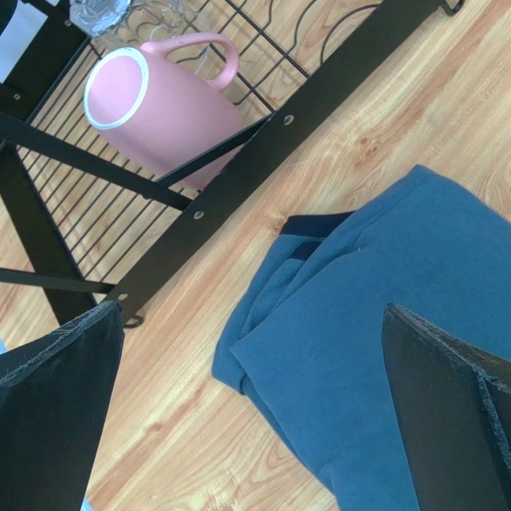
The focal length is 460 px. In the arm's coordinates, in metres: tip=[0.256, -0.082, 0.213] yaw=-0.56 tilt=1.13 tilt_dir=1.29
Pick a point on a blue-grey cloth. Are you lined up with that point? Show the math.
Blue-grey cloth: at (426, 253)
Where the gripper would land, going straight down: (398, 332)
Error right in the image ≈ 0.028 m
Error up in the image ≈ 0.047 m
Image right, in the arm's axes = (cos(yaw), sin(yaw)) = (cos(-0.56), sin(-0.56)) = (0.847, -0.531)
Image up, in the arm's axes = (-sin(yaw), cos(yaw)) = (0.531, 0.847)
Move = error right · image right + error up · image up = 0.028 · (0.847, -0.531) + 0.047 · (0.531, 0.847) = (0.049, 0.025) m
Goal = tip + move = (0.256, -0.082) + (0.049, 0.025) = (0.305, -0.057) m
Length of the move = √(0.049² + 0.025²) = 0.055 m
Lined up (within 0.02 m)? 0.055 ≥ 0.02, so no
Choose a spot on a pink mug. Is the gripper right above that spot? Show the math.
Pink mug: at (160, 114)
Where the gripper would land, going straight down: (398, 332)
Error right in the image ≈ -0.121 m
Error up in the image ≈ 0.140 m
Image right, in the arm's axes = (cos(yaw), sin(yaw)) = (cos(-0.56), sin(-0.56)) = (0.847, -0.531)
Image up, in the arm's axes = (-sin(yaw), cos(yaw)) = (0.531, 0.847)
Move = error right · image right + error up · image up = -0.121 · (0.847, -0.531) + 0.140 · (0.531, 0.847) = (-0.028, 0.183) m
Goal = tip + move = (0.256, -0.082) + (-0.028, 0.183) = (0.228, 0.101) m
Length of the move = √((-0.028)² + 0.183²) = 0.185 m
Lined up (within 0.02 m)? 0.185 ≥ 0.02, so no
